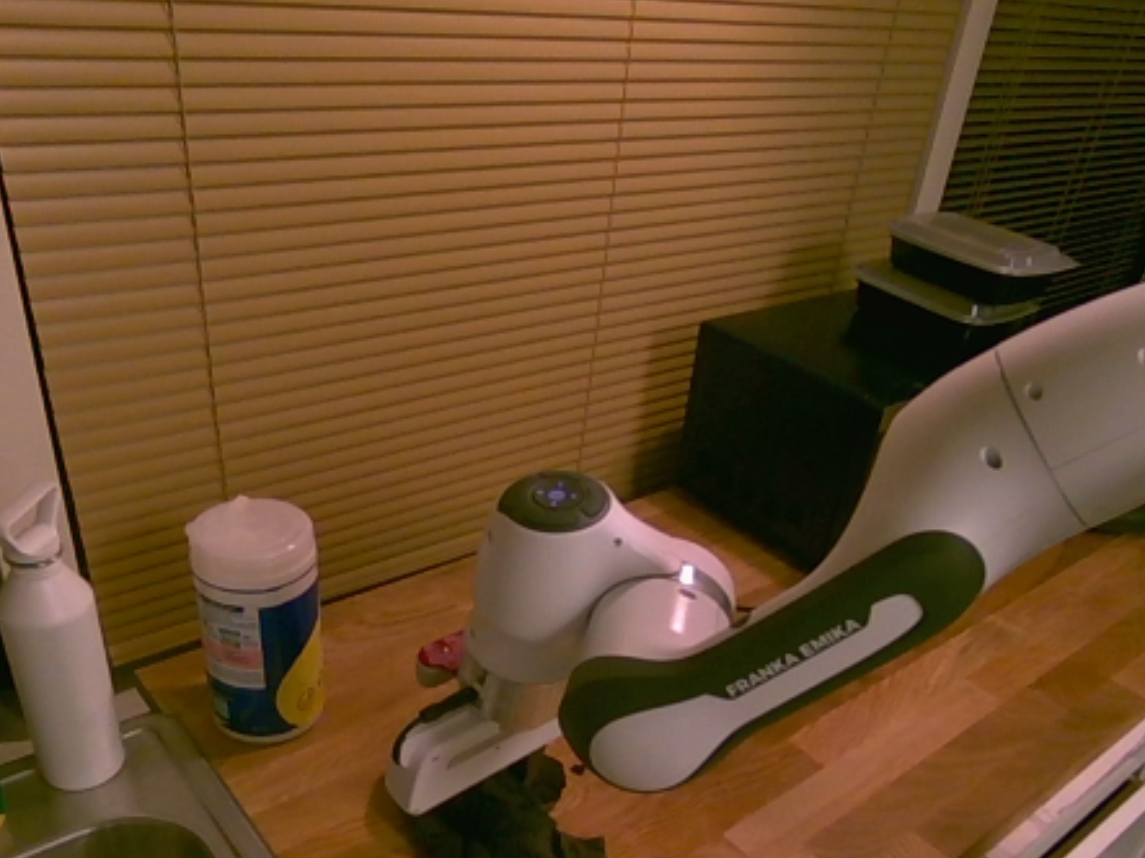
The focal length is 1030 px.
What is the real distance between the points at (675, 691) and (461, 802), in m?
0.29
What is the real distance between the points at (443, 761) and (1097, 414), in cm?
45.9
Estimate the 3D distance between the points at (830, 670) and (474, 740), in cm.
28.0
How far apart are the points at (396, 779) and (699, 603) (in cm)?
26.1
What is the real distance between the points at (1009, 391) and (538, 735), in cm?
42.6
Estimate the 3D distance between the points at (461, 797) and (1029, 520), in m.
0.46
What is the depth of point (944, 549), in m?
0.52
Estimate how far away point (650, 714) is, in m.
0.59
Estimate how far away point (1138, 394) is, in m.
0.49
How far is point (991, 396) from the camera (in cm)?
52.8
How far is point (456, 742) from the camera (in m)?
0.73
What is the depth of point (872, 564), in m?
0.54
